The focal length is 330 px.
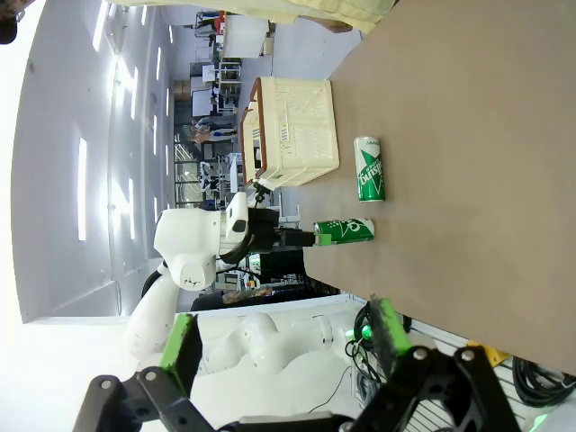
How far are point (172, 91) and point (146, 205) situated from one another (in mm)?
2082

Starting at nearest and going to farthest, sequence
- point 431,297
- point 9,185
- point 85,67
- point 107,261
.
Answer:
point 431,297
point 9,185
point 85,67
point 107,261

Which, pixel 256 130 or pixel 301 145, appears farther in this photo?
pixel 256 130

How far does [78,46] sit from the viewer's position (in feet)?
8.357

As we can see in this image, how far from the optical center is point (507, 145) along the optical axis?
33.7 centimetres

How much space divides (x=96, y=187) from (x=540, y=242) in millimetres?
3893

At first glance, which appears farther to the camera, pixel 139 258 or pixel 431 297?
pixel 139 258

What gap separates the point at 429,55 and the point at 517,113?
8.07 inches

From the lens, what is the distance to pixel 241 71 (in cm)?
550.9

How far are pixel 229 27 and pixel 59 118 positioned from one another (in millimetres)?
3028

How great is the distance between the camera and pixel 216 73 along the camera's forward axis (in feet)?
17.242

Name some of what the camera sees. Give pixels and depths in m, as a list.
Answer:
- cream Shopping basket (292,130): 0.816 m

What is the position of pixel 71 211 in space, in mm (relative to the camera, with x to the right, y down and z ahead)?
(-2109, -109, 2676)

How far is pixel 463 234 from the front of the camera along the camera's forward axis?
0.434m

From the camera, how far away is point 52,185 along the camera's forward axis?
92.36 inches

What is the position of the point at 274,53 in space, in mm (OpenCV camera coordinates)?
(-206, -2572, 4486)

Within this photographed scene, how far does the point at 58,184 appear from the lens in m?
2.454

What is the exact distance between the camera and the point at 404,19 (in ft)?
1.609
